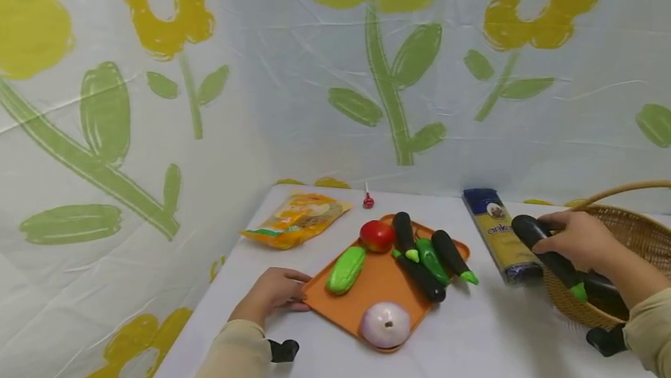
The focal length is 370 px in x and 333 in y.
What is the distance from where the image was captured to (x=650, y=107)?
0.64 meters

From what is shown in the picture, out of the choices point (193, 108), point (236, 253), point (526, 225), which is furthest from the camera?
point (236, 253)

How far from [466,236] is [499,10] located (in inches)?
18.58

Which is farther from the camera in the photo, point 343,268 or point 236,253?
point 236,253

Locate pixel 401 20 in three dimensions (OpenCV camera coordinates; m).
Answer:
(0.115, -0.317, 0.643)

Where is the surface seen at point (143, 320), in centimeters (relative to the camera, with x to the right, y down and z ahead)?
(-33.3, 26.0, 70.9)

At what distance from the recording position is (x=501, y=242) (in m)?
0.72

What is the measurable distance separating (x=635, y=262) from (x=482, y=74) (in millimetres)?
455

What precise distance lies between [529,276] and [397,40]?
0.54 meters

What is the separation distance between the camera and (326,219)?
2.748 ft

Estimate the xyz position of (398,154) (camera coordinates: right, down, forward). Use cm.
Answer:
(14.3, -8.6, 83.5)

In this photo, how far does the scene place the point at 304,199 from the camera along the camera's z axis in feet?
2.89

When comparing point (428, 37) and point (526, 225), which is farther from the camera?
point (428, 37)

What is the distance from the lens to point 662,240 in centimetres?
59.2

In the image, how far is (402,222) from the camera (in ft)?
2.57

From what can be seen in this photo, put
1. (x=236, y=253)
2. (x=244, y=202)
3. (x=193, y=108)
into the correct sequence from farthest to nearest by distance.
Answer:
(x=244, y=202) → (x=236, y=253) → (x=193, y=108)

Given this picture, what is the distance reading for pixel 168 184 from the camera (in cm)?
69.6

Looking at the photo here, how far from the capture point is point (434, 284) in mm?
629

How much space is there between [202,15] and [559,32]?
59.8 cm

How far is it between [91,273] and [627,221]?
89.8 centimetres

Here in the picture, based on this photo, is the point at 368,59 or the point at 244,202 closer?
the point at 368,59

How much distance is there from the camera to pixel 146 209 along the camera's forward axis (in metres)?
0.66

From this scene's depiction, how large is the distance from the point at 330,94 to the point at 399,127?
0.514ft
